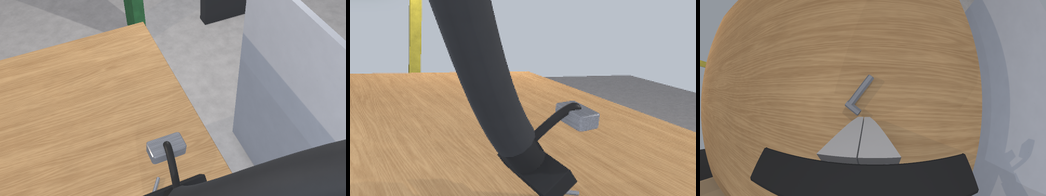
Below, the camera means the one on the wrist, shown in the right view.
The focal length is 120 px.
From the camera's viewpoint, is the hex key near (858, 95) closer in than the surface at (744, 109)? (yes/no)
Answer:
Yes
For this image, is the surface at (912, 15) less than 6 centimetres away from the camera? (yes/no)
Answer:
No
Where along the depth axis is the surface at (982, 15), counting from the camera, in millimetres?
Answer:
~339 millimetres
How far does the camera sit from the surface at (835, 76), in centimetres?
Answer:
~13.2 centimetres
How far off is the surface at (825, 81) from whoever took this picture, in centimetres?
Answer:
~13.3 centimetres
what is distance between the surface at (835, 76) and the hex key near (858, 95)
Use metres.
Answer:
~0.035 metres
